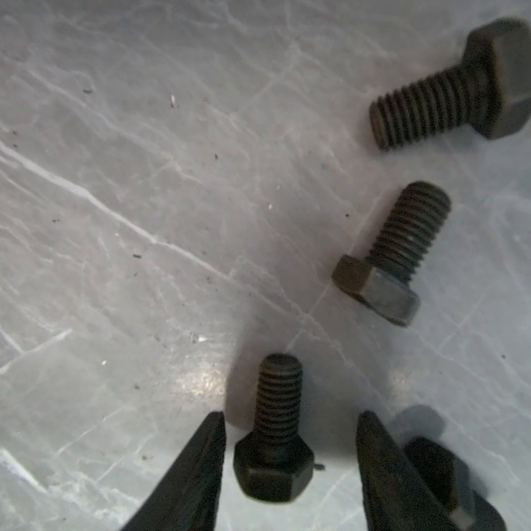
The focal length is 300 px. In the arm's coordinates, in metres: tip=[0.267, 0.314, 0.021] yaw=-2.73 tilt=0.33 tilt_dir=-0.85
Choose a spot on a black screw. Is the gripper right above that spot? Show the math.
Black screw: at (272, 459)
Where the gripper would land: (287, 427)
Error right in the picture ~ -0.003 m
Error up in the picture ~ -0.002 m
Picture right, in the arm's axes = (cos(yaw), sin(yaw)) = (cos(-2.73), sin(-2.73)) = (-0.916, -0.400)
Picture up, in the arm's axes = (-sin(yaw), cos(yaw)) = (0.400, -0.916)
Move = error right * picture right + error up * picture up = -0.003 * (-0.916, -0.400) + (-0.002) * (0.400, -0.916) = (0.002, 0.003) m
Target = tip + move = (0.267, 0.314) + (0.002, 0.003) = (0.269, 0.317) m
Length of the move = sqrt(0.002**2 + 0.003**2) = 0.004 m
Lined up (within 0.02 m)? 0.004 < 0.02, so yes
